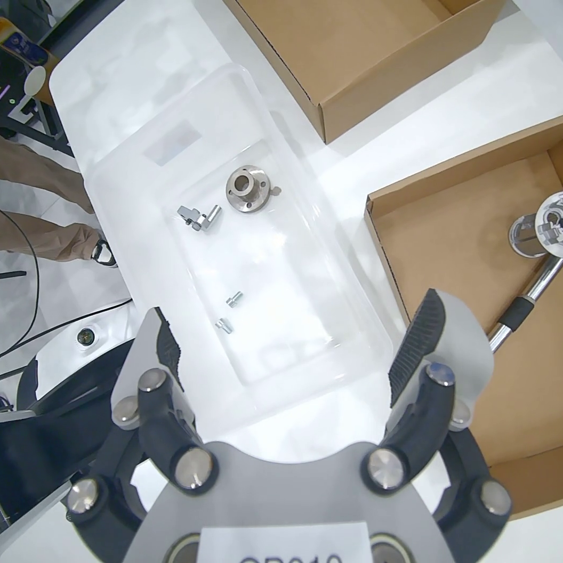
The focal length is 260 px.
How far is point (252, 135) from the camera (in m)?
0.319
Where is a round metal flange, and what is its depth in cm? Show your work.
Location: (249, 188)
Edges: (232, 205), (264, 172)
Size in pixels = sqrt((264 - 232)**2 + (205 - 172)**2) = 46 px
Actual size ~ 5.7 cm
Distance = focal length * actual size / size in pixels = 260 * 5.7 / 46 = 32.2 cm
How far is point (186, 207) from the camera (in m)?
0.338
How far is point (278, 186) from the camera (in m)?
0.314
